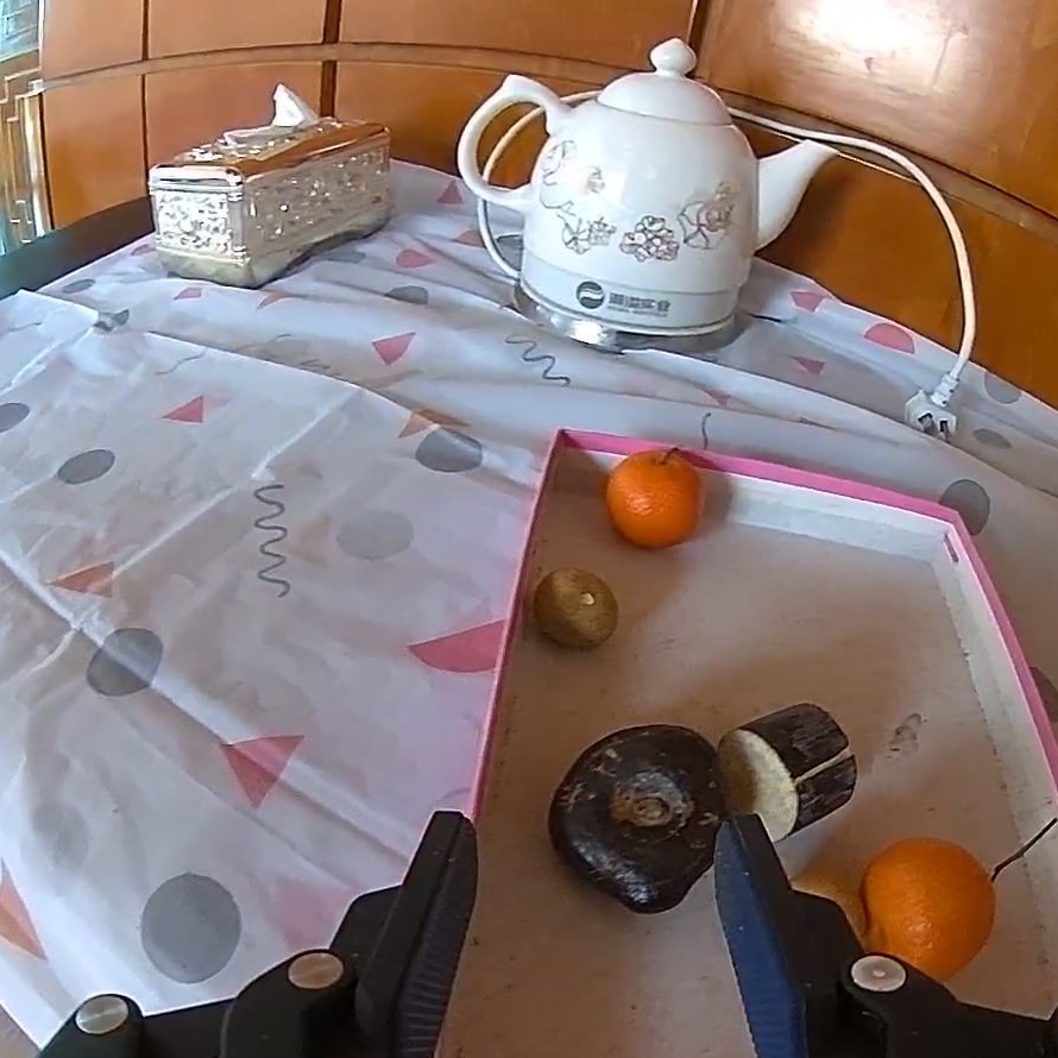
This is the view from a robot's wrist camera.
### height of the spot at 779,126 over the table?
About 14 centimetres

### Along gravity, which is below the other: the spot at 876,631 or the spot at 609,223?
The spot at 876,631

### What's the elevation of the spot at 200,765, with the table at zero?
About 0 centimetres

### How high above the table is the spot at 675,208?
About 9 centimetres

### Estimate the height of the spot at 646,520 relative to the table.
About 2 centimetres

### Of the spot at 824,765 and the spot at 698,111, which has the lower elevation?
The spot at 824,765

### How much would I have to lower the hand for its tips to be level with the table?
About 7 centimetres

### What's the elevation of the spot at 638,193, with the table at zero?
About 10 centimetres

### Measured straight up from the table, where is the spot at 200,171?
About 9 centimetres

